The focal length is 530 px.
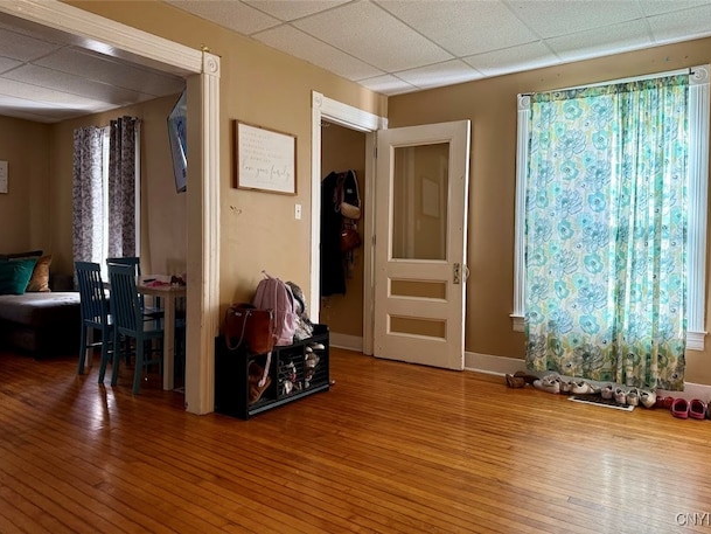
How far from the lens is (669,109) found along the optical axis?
141 inches

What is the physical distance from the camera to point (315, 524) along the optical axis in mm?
2065

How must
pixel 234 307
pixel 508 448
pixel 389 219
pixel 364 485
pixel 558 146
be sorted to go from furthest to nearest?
1. pixel 389 219
2. pixel 558 146
3. pixel 234 307
4. pixel 508 448
5. pixel 364 485

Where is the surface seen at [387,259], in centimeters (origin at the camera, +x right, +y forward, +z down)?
(29, 487, -6)

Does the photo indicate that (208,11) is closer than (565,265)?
Yes

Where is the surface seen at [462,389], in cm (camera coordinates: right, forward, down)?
(80, 398, 92)

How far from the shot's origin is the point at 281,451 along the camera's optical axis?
277 centimetres

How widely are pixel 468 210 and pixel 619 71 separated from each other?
1489 millimetres

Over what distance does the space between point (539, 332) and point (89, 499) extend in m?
3.19

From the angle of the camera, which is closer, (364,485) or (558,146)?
(364,485)

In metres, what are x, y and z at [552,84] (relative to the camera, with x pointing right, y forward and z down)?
(1.52, 4.10, -1.41)

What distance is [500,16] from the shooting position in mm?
3183

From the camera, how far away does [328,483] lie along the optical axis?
2.41 m

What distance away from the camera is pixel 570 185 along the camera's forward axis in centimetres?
394

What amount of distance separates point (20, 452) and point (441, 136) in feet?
12.1

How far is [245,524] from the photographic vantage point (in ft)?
6.73

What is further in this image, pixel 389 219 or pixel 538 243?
pixel 389 219

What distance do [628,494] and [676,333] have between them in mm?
1643

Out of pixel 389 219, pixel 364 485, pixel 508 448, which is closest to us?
pixel 364 485

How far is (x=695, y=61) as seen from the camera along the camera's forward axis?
355 centimetres

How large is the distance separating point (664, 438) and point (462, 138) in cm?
261

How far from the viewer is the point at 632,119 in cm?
369

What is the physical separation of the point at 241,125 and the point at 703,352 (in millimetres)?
3437
